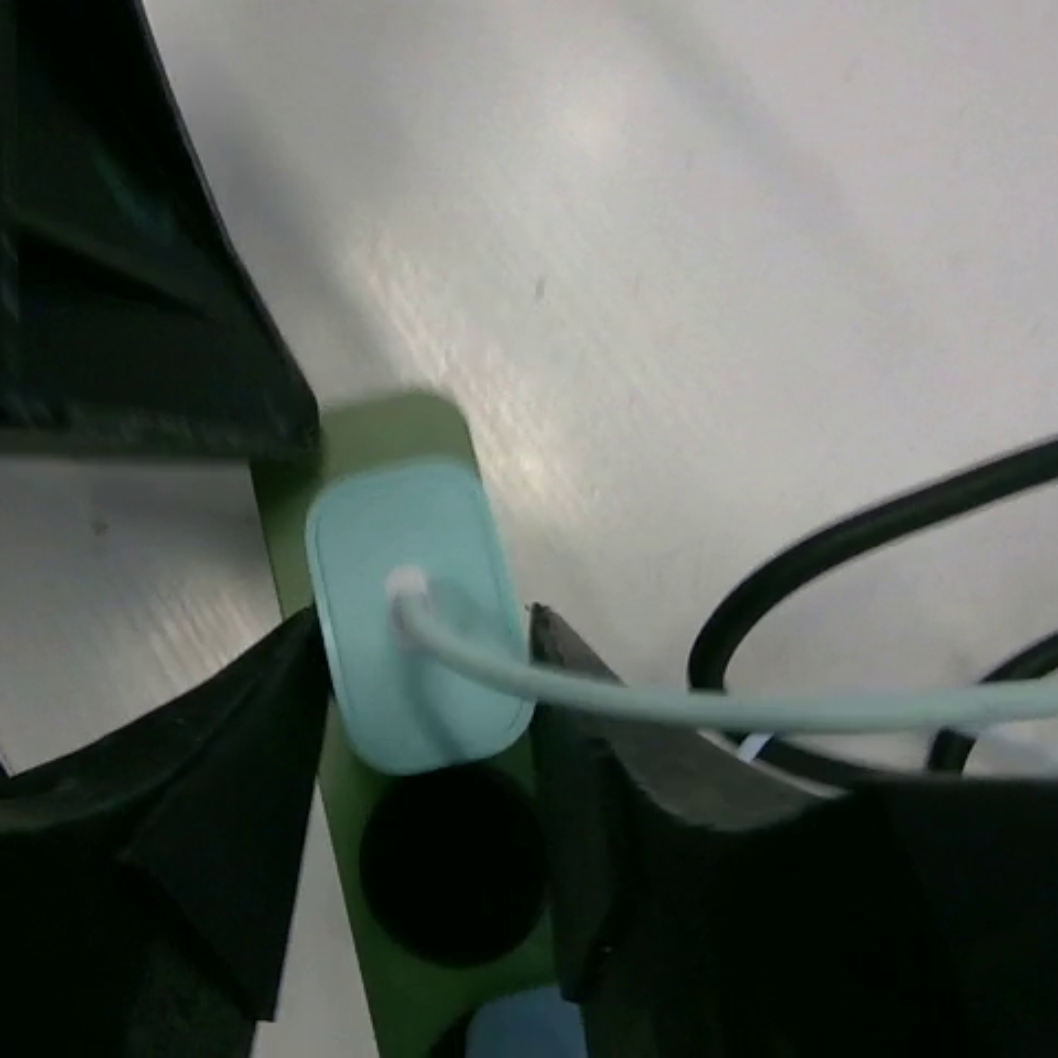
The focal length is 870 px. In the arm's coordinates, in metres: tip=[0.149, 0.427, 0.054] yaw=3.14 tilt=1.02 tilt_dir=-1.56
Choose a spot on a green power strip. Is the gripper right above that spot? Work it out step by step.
Green power strip: at (417, 997)
Where the gripper would land: (425, 632)
Offset right in the image ≈ -0.003 m
Offset up in the image ≈ -0.068 m
Image right, in the arm's axes = (cos(yaw), sin(yaw)) = (cos(3.14), sin(3.14)) = (-1.000, 0.002)
Image up, in the arm's axes = (-sin(yaw), cos(yaw)) = (-0.002, -1.000)
Move = offset right × image right + offset up × image up = -0.003 × (-1.000, 0.002) + (-0.068) × (-0.002, -1.000) = (0.003, 0.068) m
New position = tip + move = (0.149, 0.427) + (0.003, 0.068) = (0.152, 0.495) m
Distance to move = √(0.003² + 0.068²) = 0.068 m
Lined up (within 0.02 m)? 0.068 ≥ 0.02, so no
